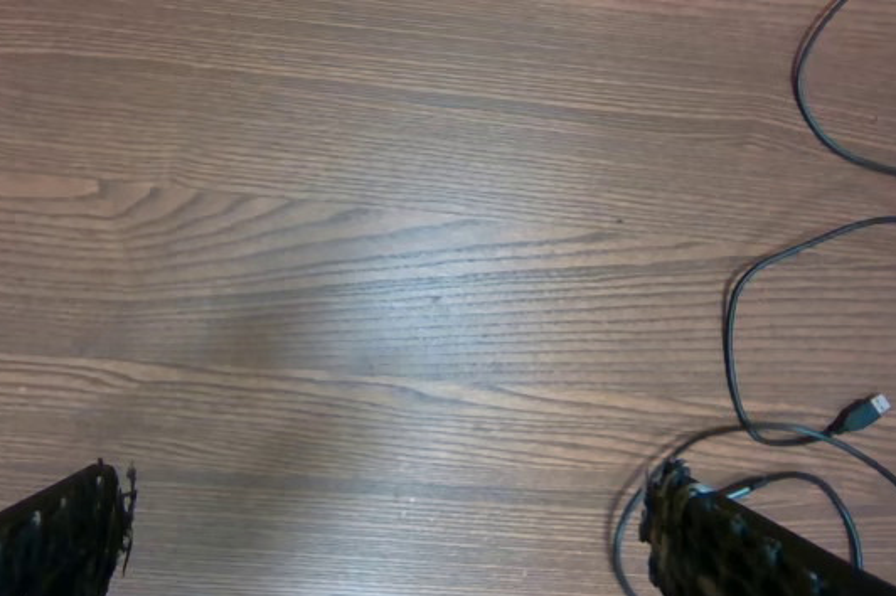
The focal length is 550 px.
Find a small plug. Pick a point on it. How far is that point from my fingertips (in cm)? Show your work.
Where the fingertips would meet: at (389, 497), depth ~ 9.5 cm
Small plug: at (861, 413), depth ~ 41.7 cm
Forward = object depth - fingertip depth = 41.7 - 9.5 = 32.2 cm
Right of the fingertips ~ 36.1 cm
Down from the fingertips ~ 5.1 cm
Distance = sqrt(forward**2 + right**2 + down**2) = sqrt(32.2**2 + 36.1**2 + 5.1**2) = 48.6 cm
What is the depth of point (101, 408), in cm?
36.6
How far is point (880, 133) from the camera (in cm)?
44.1
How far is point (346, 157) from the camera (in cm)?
39.5
